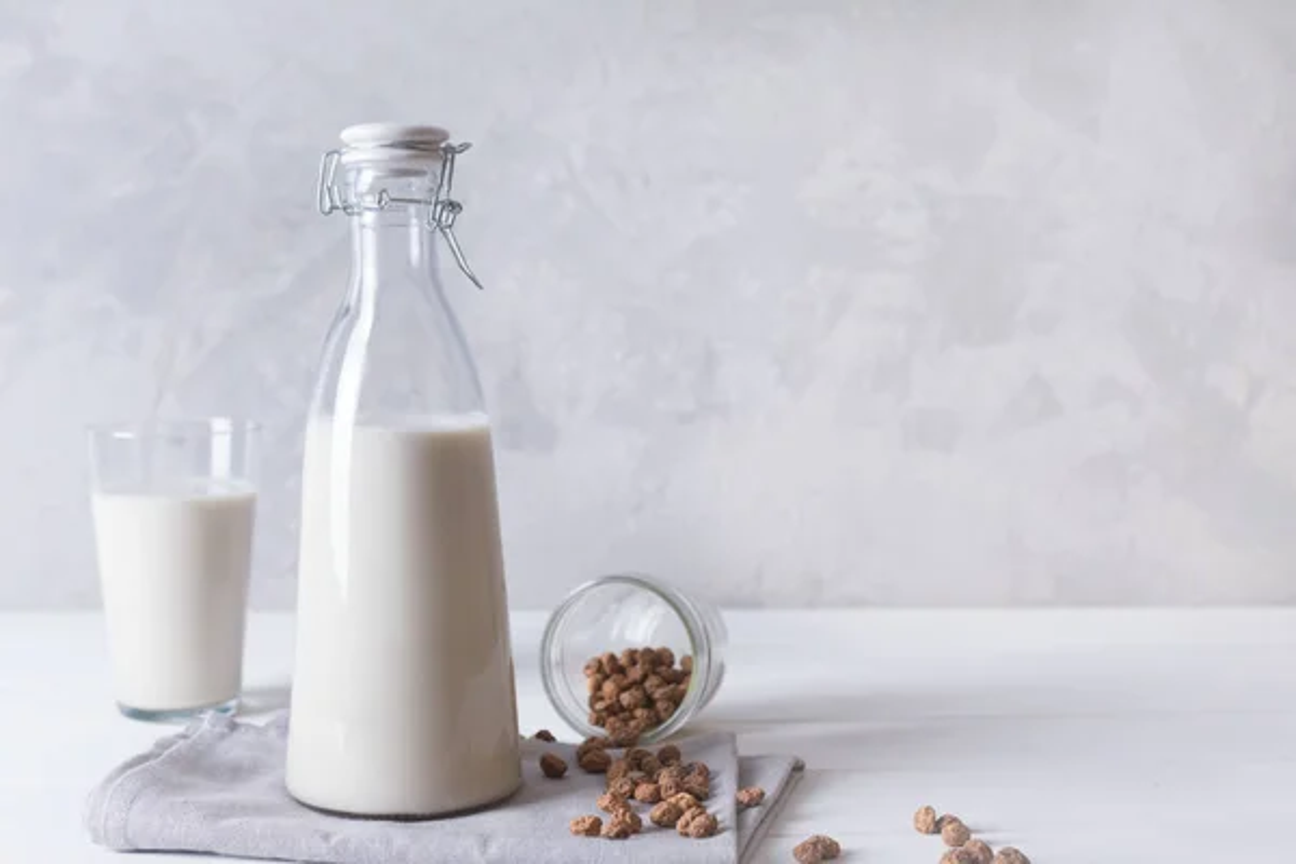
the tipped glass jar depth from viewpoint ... 1.078 m
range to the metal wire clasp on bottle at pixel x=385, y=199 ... 0.898 m
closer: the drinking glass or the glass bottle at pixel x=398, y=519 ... The glass bottle
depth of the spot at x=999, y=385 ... 1.321 m
